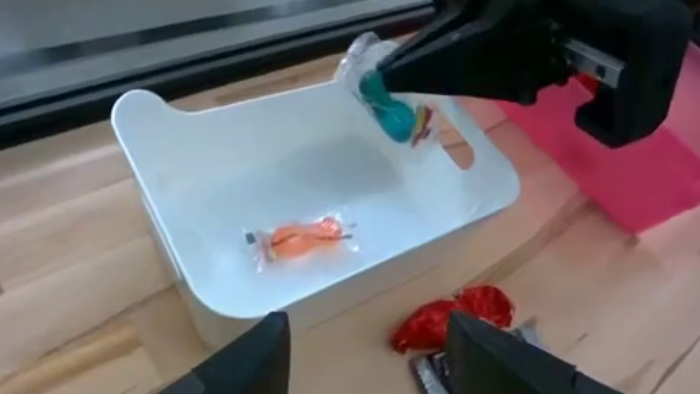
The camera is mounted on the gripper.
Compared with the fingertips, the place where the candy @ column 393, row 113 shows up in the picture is higher.
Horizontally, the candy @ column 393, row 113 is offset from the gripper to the right.
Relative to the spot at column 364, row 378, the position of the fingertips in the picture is higher.
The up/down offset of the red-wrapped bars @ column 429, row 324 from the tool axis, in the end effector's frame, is 8 cm down.
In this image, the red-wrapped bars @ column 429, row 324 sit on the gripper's right.
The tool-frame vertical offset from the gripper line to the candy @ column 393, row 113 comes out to 4 cm up.
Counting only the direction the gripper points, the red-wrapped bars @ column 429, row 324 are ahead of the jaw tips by 14 cm.
